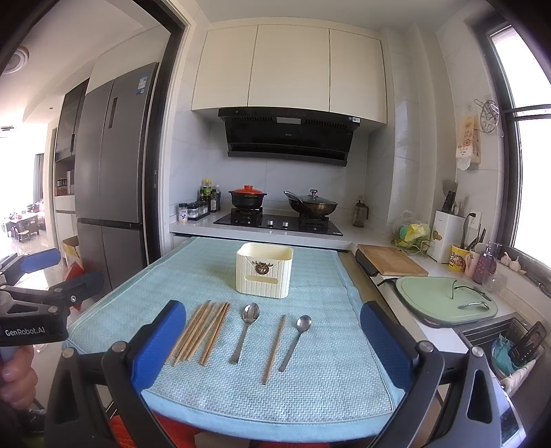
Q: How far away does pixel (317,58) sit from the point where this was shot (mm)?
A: That's 945mm.
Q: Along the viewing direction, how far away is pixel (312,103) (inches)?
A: Estimated at 41.1in.
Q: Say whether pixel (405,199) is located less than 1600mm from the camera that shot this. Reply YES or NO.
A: YES
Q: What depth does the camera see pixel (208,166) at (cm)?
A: Pixel (208,166) sits about 155.7cm away.
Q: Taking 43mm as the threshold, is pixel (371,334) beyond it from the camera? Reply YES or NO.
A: YES
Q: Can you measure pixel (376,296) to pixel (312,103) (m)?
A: 1.071m or so.
